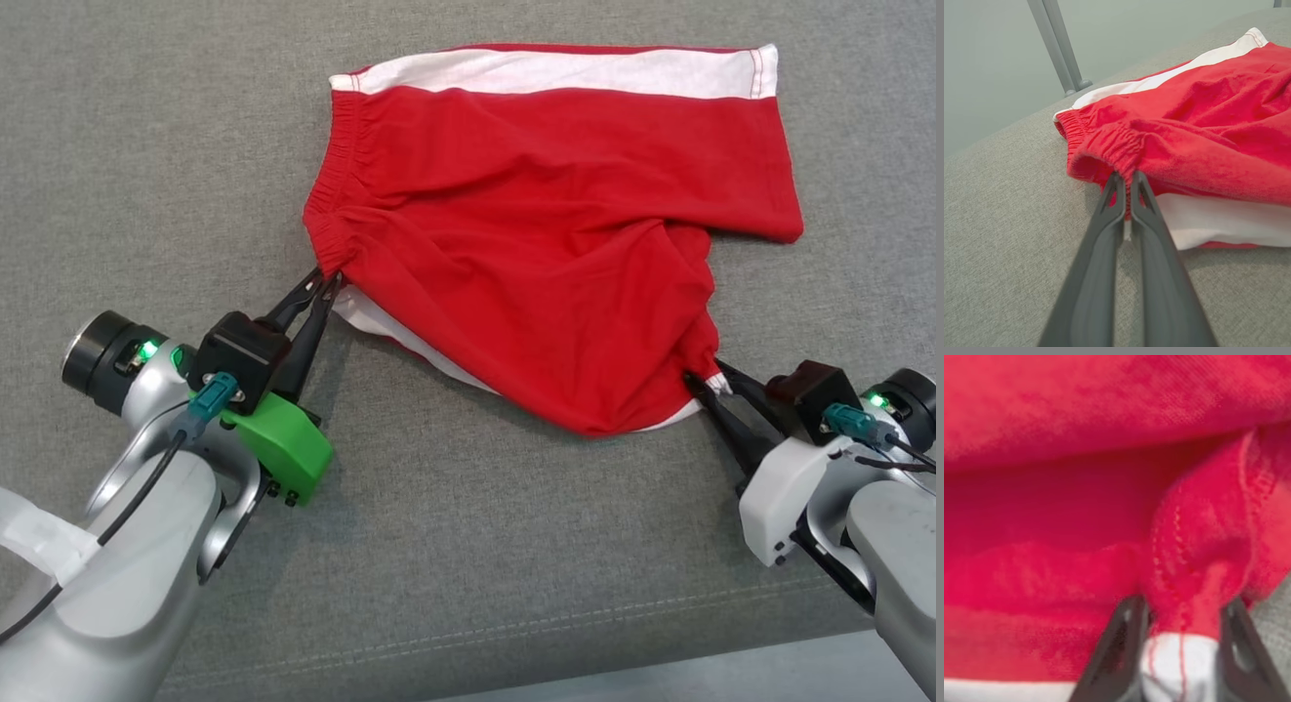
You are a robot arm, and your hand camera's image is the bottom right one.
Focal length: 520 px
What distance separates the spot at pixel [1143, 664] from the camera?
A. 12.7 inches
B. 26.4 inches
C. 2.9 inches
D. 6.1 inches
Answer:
C
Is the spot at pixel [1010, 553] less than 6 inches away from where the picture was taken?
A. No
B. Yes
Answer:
B
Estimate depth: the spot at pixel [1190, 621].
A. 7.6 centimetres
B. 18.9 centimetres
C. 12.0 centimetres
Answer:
A
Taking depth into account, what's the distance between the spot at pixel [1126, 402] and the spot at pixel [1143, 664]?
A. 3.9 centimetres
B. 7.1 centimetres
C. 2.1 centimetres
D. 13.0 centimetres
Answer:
A
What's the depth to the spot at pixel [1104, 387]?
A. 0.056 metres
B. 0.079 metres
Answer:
B
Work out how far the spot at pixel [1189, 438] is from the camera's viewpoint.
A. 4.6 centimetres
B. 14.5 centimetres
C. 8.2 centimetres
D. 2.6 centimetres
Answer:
C
